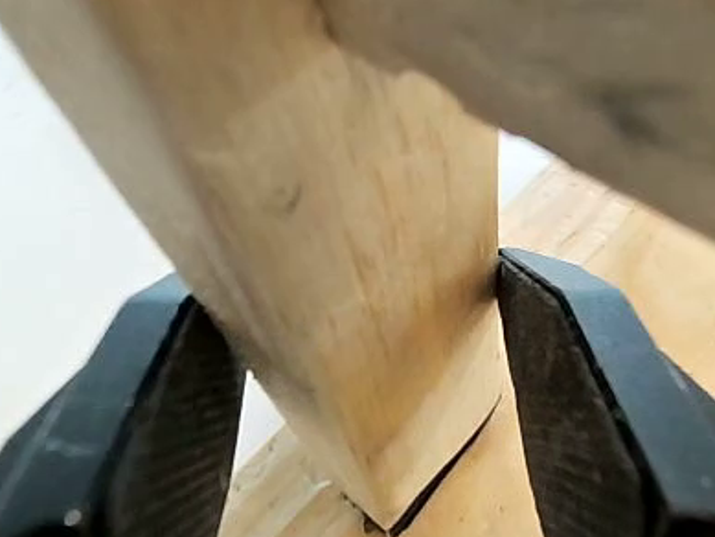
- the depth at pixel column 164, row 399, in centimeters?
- About 6.5cm.
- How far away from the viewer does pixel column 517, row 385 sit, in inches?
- It's about 3.6in away.
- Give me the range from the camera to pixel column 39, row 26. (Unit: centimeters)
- Close to 4.5cm.
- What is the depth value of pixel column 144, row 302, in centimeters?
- Estimated at 7.5cm.
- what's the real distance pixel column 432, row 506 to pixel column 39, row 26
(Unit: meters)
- approx 0.110m
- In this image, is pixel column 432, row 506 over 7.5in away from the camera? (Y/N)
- N.
